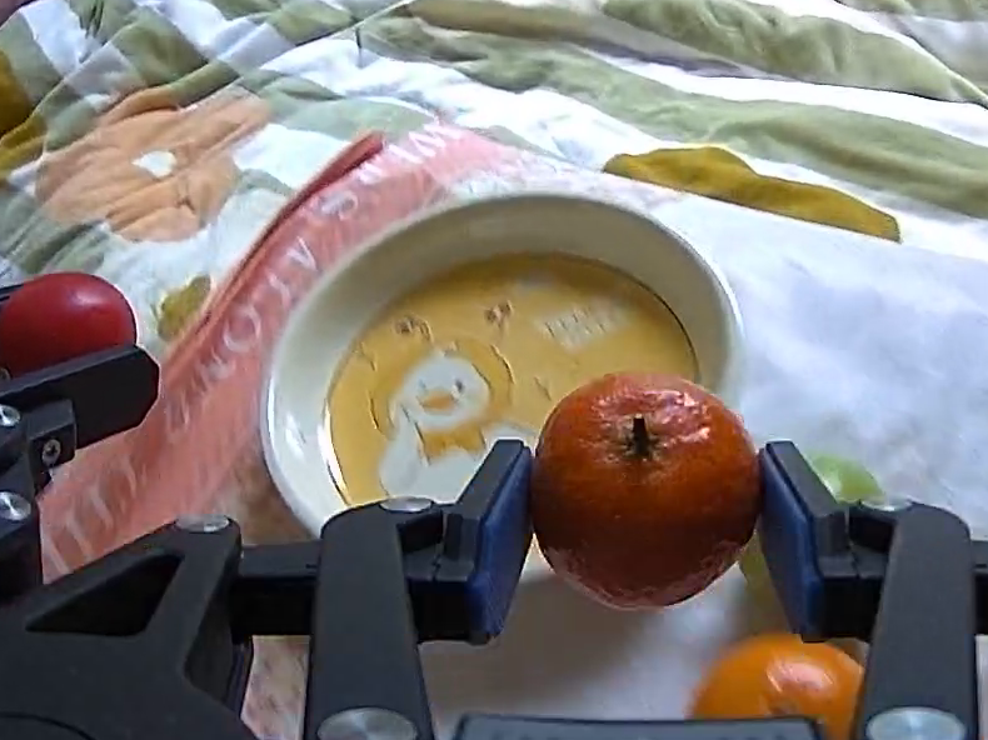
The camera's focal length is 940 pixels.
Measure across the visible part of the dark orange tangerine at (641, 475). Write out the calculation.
Physical size ≈ 3.4 cm
Opposite edges: (614, 373), (675, 603)
Size in the image = √((675 − 614)² + (603 − 373)²) = 238 px
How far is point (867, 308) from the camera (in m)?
0.41
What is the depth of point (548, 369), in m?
0.40
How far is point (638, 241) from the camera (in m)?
0.42
